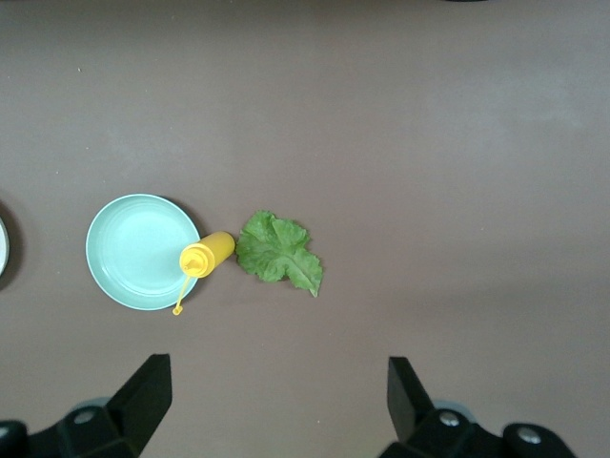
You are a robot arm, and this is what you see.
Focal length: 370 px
Question: Find the true width of the leaf.
[A] 21.5 inches
[B] 11.0 inches
[C] 42.3 inches
[D] 5.6 inches
Answer: D

Question: Which object, the mint-green plate or the yellow squeeze bottle, has more distance to the camera?
[A] the mint-green plate
[B] the yellow squeeze bottle
Answer: A

Question: depth from camera for the leaf
[A] 11.6 inches
[B] 16.9 inches
[C] 24.6 inches
Answer: C

